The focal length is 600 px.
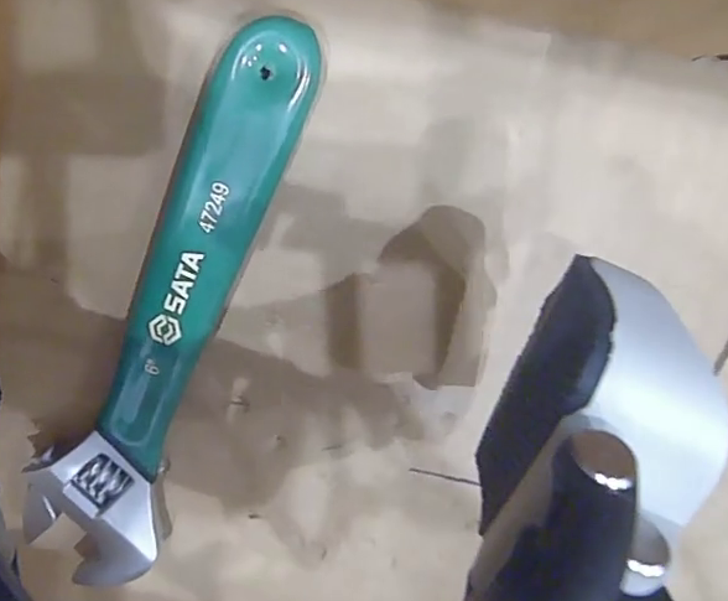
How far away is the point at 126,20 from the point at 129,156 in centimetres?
2.9

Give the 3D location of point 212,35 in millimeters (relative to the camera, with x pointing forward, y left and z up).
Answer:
(118, 32, 55)

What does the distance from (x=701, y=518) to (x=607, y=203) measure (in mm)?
87

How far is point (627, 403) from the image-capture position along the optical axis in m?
0.089

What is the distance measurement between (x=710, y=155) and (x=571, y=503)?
92 millimetres

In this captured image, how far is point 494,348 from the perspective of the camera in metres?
0.147

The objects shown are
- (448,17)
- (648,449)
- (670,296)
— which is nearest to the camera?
(648,449)

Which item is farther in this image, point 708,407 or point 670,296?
point 670,296

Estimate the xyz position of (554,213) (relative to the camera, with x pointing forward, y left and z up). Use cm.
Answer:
(13.7, -4.0, 1.9)

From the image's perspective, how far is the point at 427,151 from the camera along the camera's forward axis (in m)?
0.130

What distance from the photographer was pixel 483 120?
12.8 cm

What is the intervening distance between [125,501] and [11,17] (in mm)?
120

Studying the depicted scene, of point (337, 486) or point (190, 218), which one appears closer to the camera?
point (190, 218)

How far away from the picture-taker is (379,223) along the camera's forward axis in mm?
135

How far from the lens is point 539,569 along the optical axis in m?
0.073

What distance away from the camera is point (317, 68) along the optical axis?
0.120 meters

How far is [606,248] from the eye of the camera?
0.140m

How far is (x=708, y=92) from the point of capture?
0.423ft

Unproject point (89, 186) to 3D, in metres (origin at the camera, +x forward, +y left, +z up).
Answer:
(0.127, 0.064, 0.026)

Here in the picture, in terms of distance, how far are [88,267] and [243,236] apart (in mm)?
39

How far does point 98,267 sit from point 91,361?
25 mm

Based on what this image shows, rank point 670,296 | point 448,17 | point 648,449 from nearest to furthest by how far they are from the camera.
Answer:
1. point 648,449
2. point 448,17
3. point 670,296

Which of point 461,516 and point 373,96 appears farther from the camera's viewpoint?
point 461,516
